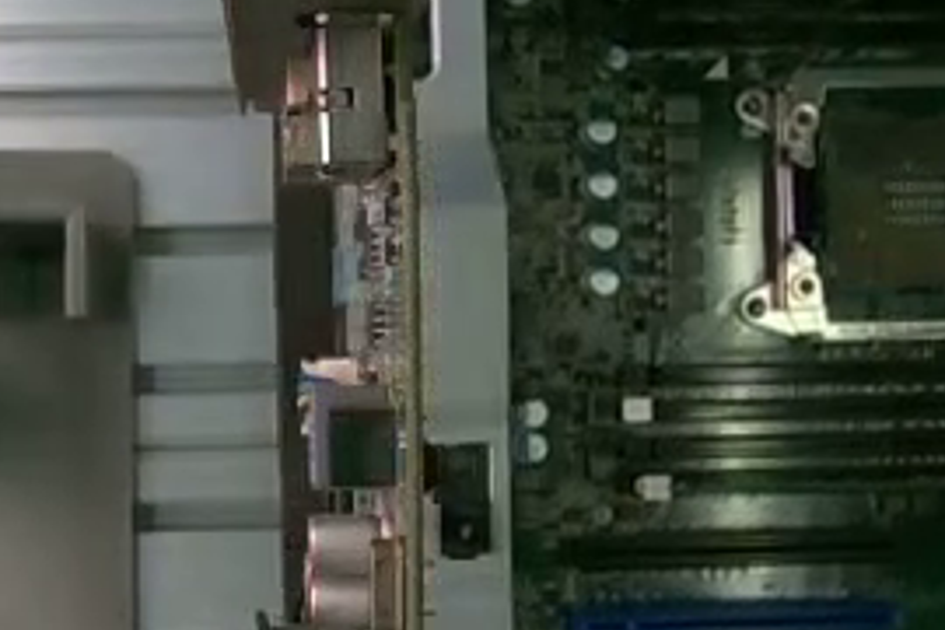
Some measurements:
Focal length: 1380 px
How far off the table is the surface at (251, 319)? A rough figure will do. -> 0 centimetres
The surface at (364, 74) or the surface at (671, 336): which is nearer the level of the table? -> The surface at (671, 336)
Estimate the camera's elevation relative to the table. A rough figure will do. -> 40 centimetres
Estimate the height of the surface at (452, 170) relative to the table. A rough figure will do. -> 16 centimetres
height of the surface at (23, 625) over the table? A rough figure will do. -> 0 centimetres
